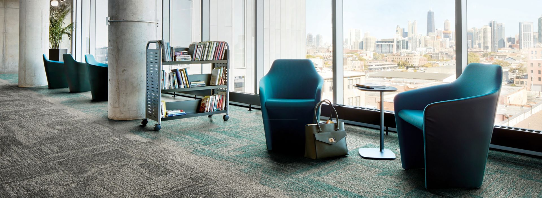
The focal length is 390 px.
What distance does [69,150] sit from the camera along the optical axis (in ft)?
11.5

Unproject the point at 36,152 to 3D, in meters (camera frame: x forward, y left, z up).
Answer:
(3.44, 2.05, -0.46)

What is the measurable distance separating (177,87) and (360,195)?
2.97 metres

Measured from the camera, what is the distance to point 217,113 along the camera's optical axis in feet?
16.7

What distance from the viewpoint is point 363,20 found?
194 inches

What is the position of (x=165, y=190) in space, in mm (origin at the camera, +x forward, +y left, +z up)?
(2508, 671, -583)

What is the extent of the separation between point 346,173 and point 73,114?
415cm

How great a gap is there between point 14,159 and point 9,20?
12924 mm

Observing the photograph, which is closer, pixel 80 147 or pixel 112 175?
pixel 112 175

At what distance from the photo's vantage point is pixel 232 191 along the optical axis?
98.6 inches

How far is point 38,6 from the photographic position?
29.1 feet

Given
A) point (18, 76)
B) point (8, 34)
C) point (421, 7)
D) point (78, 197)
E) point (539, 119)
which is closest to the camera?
point (78, 197)

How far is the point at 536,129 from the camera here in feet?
11.6

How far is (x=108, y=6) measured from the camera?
16.3ft

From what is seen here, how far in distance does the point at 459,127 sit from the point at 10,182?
2927 mm

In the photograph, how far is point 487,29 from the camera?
152 inches

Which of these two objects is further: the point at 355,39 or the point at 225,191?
the point at 355,39

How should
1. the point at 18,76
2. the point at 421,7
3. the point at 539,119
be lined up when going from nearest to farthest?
the point at 539,119
the point at 421,7
the point at 18,76

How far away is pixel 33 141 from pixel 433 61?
13.7ft

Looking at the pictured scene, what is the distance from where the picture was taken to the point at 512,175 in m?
2.88

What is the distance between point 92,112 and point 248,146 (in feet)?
10.0

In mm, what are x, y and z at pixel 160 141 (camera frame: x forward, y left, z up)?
(3949, 1104, -420)

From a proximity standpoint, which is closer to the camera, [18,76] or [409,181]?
[409,181]
